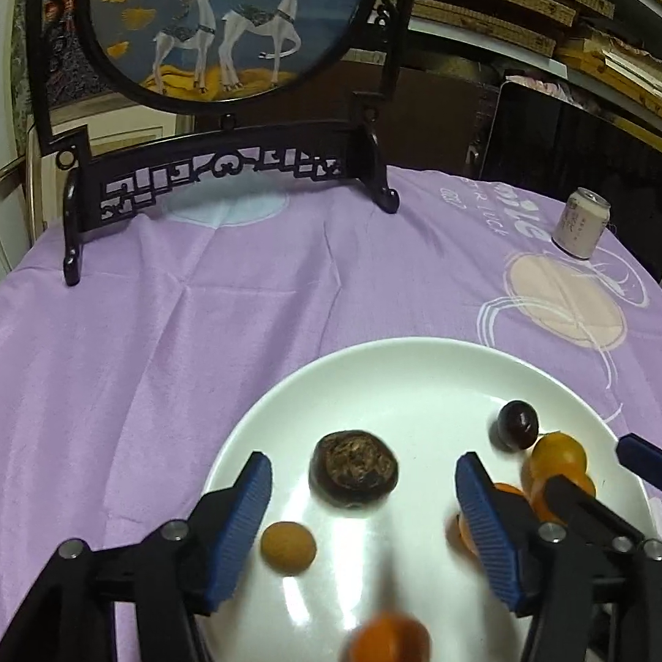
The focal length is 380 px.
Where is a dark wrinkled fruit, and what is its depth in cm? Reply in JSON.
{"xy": [354, 472], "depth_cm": 17.4}
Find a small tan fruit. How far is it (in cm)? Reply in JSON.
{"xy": [289, 547], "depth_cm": 14.9}
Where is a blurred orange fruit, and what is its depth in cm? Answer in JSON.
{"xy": [390, 650], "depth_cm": 11.4}
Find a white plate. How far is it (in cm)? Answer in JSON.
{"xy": [411, 371], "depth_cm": 23.3}
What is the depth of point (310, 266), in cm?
33.2
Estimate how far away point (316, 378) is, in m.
0.208
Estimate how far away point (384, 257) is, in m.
0.360
